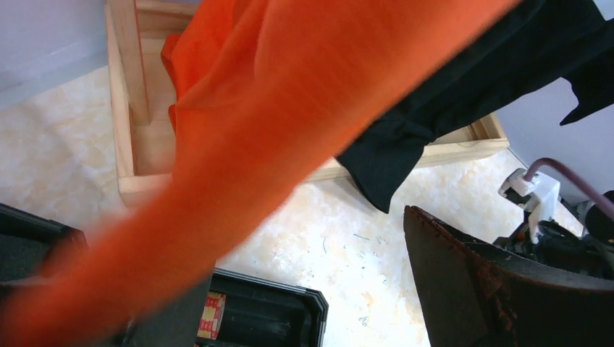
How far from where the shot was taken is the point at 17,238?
0.724 ft

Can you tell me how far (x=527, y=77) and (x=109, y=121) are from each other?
0.509 m

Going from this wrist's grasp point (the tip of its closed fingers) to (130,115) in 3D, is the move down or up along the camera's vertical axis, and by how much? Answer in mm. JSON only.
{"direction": "up", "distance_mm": 79}

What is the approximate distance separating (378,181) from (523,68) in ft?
0.755

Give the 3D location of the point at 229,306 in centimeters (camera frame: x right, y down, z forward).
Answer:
(-8.2, 13.1, 30.8)

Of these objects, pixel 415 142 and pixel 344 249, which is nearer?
pixel 344 249

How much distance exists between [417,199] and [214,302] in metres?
0.321

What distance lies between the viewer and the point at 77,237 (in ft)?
0.805

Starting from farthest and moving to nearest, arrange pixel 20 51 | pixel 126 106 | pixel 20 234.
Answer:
1. pixel 20 51
2. pixel 126 106
3. pixel 20 234

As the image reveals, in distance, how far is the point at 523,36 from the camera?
350mm

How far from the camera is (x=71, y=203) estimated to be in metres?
0.308

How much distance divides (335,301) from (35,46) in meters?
0.445

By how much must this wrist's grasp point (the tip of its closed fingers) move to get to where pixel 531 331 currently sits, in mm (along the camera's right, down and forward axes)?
(45, 13, -86)

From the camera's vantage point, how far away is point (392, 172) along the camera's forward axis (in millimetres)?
411

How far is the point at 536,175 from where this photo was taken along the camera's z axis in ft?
1.133

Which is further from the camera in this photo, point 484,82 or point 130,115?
point 484,82

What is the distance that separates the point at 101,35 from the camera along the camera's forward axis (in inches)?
15.08

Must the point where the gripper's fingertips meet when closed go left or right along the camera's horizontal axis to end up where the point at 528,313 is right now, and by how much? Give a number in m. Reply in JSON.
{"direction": "right", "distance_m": 0.044}

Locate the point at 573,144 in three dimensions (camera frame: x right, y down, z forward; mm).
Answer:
(513, -58, 608)

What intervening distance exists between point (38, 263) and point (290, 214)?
238 mm

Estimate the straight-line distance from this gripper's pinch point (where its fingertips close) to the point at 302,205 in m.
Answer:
0.250

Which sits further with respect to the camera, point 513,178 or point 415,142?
point 415,142

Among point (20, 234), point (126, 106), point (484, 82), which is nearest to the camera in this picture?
point (20, 234)

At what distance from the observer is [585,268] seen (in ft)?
1.019

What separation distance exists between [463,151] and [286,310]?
0.345 meters

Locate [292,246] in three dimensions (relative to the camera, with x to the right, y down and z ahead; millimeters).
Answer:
(-24, 87, 373)

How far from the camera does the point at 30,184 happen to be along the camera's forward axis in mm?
301
